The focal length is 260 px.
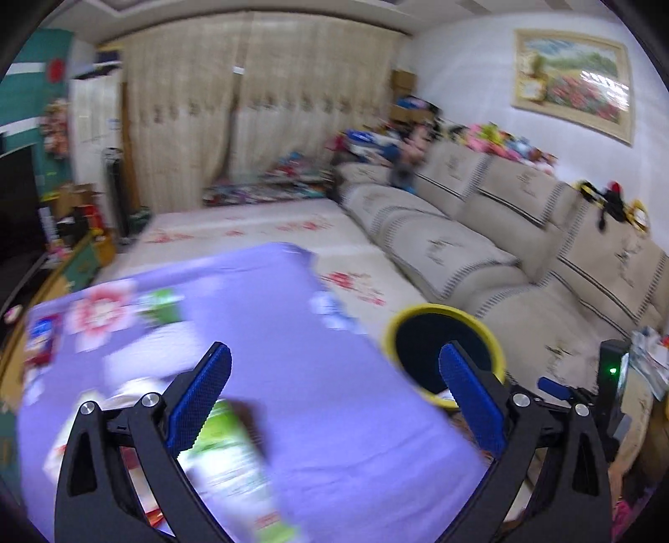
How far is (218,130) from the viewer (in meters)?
2.143

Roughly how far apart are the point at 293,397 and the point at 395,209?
150.2cm

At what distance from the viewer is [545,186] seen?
102.6 cm

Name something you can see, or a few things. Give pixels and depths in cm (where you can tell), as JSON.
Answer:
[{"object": "dark TV", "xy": [17, 201]}, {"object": "cream floral mat", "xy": [251, 226], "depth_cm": 189.1}, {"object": "purple tablecloth", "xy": [293, 334], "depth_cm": 35.1}, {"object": "beige sofa", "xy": [502, 251], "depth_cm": 121.4}]

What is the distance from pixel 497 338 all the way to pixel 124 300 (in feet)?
3.562

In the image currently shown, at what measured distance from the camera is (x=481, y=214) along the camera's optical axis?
143.8cm

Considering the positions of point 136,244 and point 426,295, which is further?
point 136,244

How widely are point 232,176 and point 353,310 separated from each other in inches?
86.08

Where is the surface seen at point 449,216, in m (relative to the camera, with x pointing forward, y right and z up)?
(1.715, 0.859, 0.430)

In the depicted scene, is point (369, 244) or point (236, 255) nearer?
point (236, 255)

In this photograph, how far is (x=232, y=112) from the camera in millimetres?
2138

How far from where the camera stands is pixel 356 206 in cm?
191.3

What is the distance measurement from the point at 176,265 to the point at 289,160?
2501mm

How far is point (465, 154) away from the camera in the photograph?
1.619m

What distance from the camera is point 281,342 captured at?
1.105 ft

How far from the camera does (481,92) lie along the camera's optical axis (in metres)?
1.469

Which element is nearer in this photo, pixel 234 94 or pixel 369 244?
pixel 369 244

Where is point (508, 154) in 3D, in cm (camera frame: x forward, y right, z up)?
(131.7, 121.2, 83.2)
